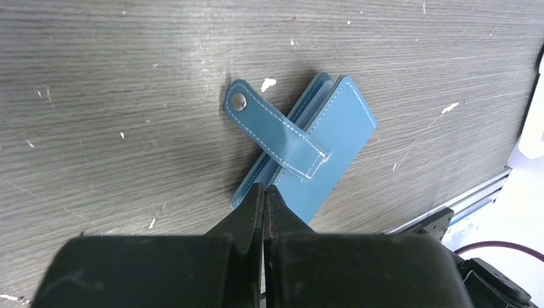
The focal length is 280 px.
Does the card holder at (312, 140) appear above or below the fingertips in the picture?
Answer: above
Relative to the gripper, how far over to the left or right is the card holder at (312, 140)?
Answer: right: 2.7 cm
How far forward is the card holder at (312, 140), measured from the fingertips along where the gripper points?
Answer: approx. 2.2 cm
